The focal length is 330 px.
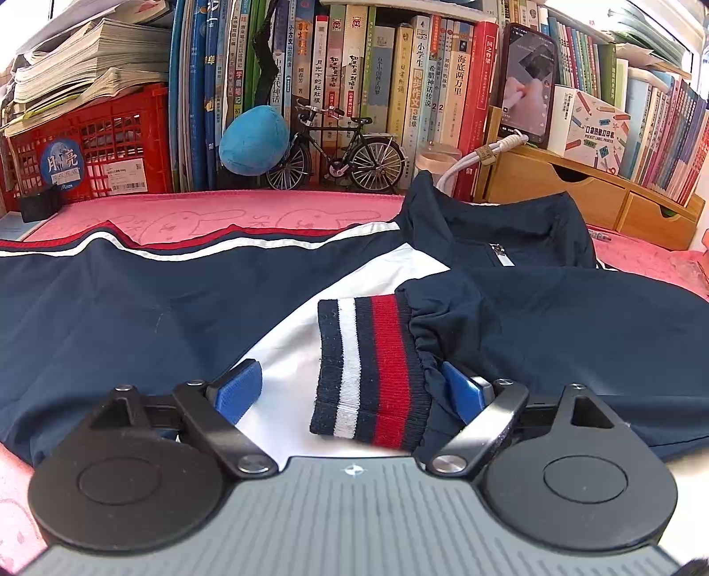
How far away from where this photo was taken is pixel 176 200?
324 millimetres

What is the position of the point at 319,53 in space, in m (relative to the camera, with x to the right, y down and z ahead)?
(-0.037, -0.257, 0.298)

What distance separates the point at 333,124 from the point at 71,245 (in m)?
0.309

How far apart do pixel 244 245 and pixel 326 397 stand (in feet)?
0.469

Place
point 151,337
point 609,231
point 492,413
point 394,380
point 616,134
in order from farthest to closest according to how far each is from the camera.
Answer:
point 609,231
point 616,134
point 151,337
point 394,380
point 492,413

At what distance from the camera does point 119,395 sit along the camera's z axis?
78mm

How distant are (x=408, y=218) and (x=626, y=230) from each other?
1.283ft

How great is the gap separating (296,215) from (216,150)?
12.9 centimetres

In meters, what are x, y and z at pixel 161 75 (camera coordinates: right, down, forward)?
(-0.207, -0.229, 0.259)

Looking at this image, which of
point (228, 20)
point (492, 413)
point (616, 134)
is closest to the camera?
point (492, 413)

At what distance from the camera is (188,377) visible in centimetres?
13.9

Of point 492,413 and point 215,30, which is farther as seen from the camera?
point 215,30

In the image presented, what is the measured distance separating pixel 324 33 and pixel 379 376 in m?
0.351

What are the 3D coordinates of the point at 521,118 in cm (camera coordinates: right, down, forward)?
(21.4, -21.5, 34.2)

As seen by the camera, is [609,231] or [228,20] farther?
[609,231]

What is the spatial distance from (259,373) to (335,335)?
1.52 inches

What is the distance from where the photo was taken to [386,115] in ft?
1.209

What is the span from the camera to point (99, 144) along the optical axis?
0.286 m

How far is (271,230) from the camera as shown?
25.6 centimetres

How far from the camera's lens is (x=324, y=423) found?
0.429 feet

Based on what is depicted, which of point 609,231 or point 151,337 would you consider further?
point 609,231

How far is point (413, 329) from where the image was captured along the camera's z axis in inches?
5.72

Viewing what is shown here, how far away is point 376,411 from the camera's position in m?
0.131
